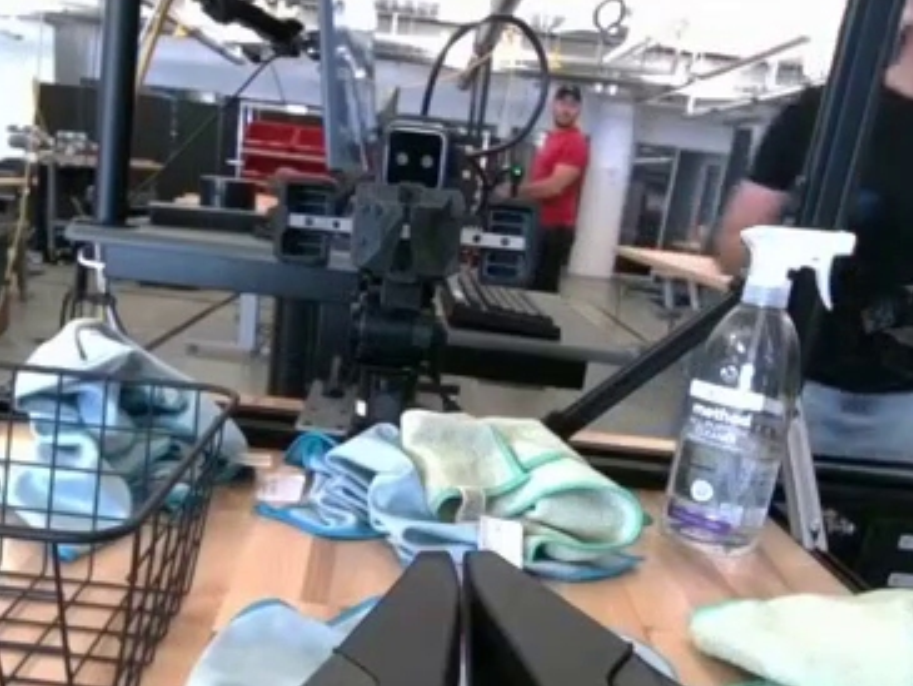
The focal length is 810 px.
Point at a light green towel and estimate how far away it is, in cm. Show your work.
Pixel: (499, 469)
Edges: (400, 436), (641, 528)
Size in pixels = √((641 − 400)² + (528 − 436)²) = 258 px
Real size ≈ 19.2 cm
Depth = focal length × real size ÷ size in pixels = 810 × 19.2 ÷ 258 = 60.3 cm
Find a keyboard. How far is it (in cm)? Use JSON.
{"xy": [494, 309], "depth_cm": 116.0}
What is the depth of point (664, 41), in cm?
493.8
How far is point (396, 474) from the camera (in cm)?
59.8
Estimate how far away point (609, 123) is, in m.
5.008
